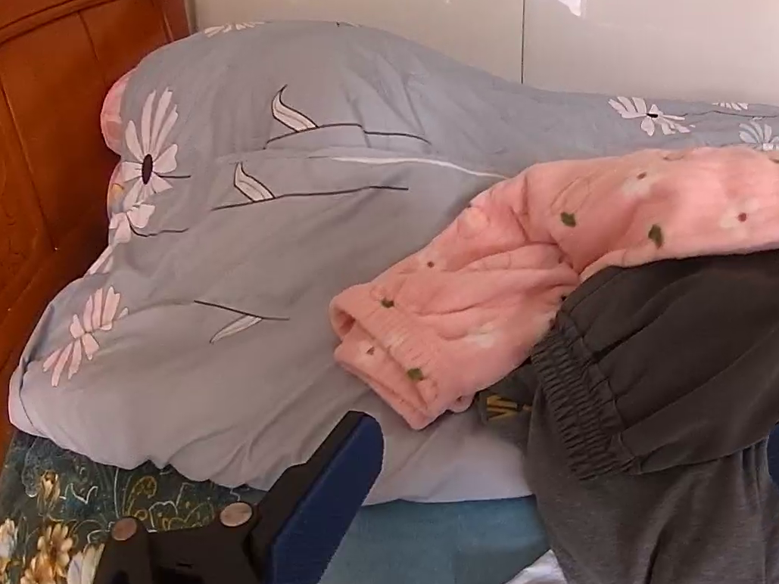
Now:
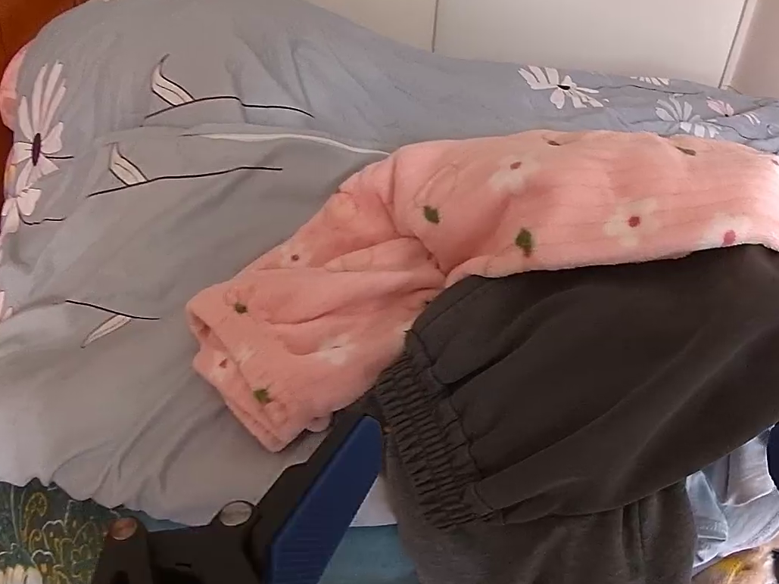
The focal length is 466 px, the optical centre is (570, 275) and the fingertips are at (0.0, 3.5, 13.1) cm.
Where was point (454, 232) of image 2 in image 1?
[591, 232]
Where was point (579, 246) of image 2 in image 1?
[701, 237]
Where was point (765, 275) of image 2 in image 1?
out of view
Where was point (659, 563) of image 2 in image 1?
[772, 503]
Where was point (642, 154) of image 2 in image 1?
[742, 164]
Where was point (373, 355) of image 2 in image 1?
[518, 339]
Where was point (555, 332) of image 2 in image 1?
[684, 306]
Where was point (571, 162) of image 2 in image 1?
[688, 171]
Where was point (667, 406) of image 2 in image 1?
[777, 359]
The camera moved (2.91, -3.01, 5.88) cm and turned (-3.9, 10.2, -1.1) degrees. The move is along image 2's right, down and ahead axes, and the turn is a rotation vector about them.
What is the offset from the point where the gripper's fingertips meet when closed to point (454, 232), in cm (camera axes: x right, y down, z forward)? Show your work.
In image 1: (591, 232)
Lens distortion: small
Without the rotation = (591, 232) rotated by (3.9, -10.2, 1.1) degrees = (509, 199)
Disparity in x = 509 - 454 = 55 px
Pixels from centre = 509 - 570 = -61 px
Depth = (focal length * move right - pixels from centre * move ahead) / disparity = (466 * 2.91 - (-61) * 5.88) / 55 = (1356.06 - (-358.68)) / 55 = 1714.74 / 55 = 31.2 cm
Right of the camera ~ -8.0 cm
Down from the camera ~ -3.0 cm
Offset = (right, down, depth) - fingertips = (-8.0, -3.0, 31.2) - (0.0, 3.5, 13.1) = (-8.0, -6.5, 18.1) cm
Is that point where the fingertips would close? no
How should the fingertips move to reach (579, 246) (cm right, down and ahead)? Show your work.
In image 1: (701, 237)
Lens distortion: small
Without the rotation = (701, 237) rotated by (3.9, -10.2, 1.1) degrees = (616, 208)
Disparity in y = 208 - 246 = -38 px
Pixels from centre = 208 - 275 = -67 px
Depth = (focal length * move down - pixels from centre * move ahead) / disparity = (466 * (-3.01) - (-67) * 5.88) / (-38) = (-1402.66 - (-393.96)) / (-38) = -1008.7 / (-38) = 26.5 cm
Right of the camera = (x - centre x) * depth / focal length = (579 - 570) * 26.5 / 466 = 0.5 cm
Down from the camera = (y - centre y) * depth / focal length = (246 - 275) * 26.5 / 466 = -1.6 cm
Offset = (right, down, depth) - fingertips = (0.5, -1.6, 26.5) - (0.0, 3.5, 13.1) = (0.5, -5.1, 13.4) cm
Is that point where the fingertips would close? no
